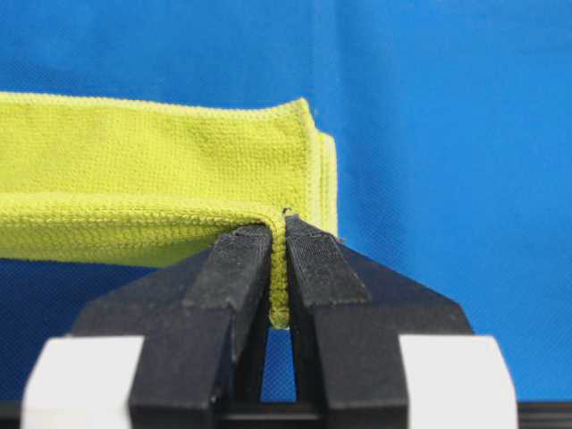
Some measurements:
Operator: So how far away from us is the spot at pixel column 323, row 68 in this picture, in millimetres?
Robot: around 200 mm
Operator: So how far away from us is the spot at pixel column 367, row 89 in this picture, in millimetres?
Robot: around 202 mm
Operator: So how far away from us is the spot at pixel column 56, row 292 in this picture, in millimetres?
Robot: around 101 mm
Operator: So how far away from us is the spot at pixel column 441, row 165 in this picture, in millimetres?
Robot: around 192 mm
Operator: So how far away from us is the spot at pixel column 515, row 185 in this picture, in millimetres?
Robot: around 190 mm
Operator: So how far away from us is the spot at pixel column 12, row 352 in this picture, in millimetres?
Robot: around 89 mm
